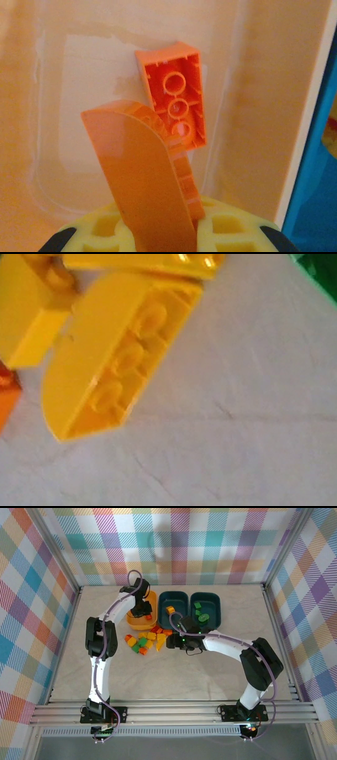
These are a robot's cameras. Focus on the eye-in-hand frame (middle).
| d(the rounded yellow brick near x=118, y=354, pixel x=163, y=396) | 2.9 centimetres |
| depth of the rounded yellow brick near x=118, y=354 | 15.9 centimetres |
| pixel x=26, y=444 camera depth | 22.2 centimetres |
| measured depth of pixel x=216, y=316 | 16.4 centimetres |
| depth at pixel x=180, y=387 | 17.5 centimetres |
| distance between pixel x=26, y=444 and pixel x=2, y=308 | 6.1 centimetres |
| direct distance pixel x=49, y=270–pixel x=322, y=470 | 12.3 centimetres |
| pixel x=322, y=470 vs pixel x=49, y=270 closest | Pixel x=322, y=470 |
